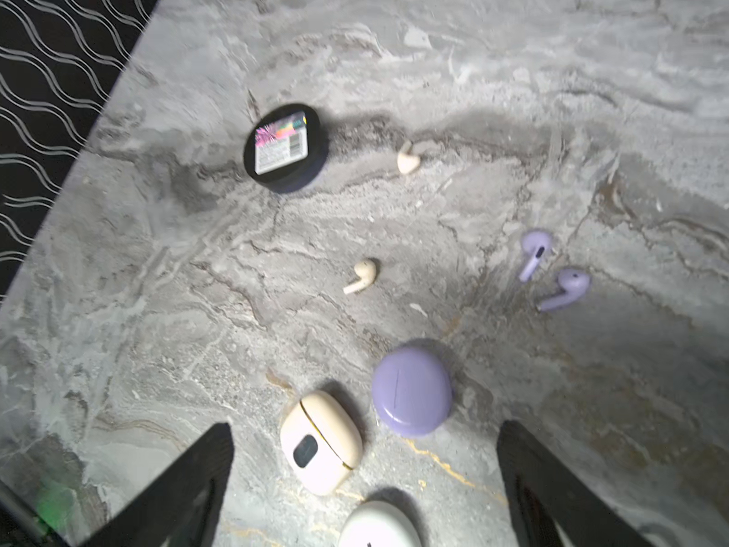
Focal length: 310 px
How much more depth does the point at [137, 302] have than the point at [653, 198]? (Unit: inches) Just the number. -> 4.8
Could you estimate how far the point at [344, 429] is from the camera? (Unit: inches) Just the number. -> 7.7
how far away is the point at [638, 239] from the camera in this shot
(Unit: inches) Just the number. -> 7.4
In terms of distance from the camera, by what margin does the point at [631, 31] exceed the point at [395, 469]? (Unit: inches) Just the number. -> 1.2
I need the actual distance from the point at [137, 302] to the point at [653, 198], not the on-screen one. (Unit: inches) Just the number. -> 17.3
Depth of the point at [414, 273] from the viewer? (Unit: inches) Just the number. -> 9.0
